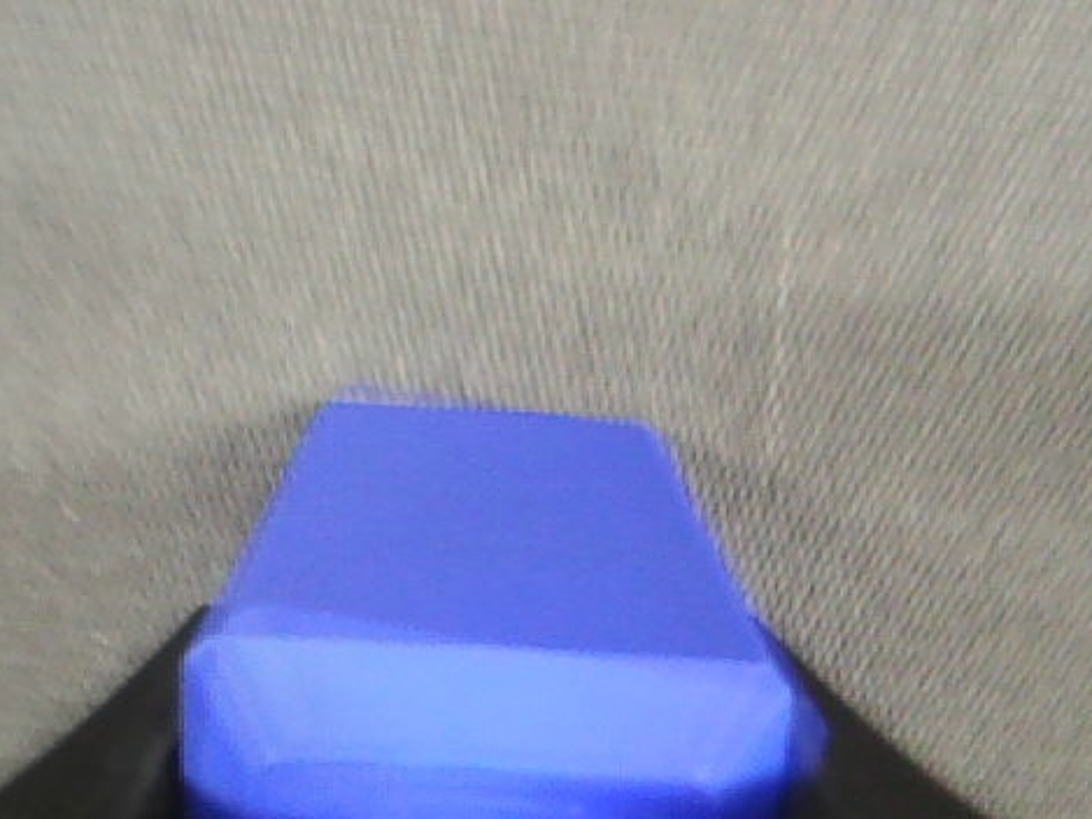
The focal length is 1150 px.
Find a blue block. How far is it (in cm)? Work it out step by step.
Position in the image: (485, 729)
Endpoints: (182, 702), (811, 702)
Span in pixels = 811 − 182 = 629 px
True span ≈ 4.8 cm
Distance from the camera = focal length × true span ÷ span in pixels = 1150 × 4.8 ÷ 629 = 8.8 cm
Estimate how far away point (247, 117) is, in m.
0.153
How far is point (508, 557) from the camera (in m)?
0.105
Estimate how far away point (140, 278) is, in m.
0.159
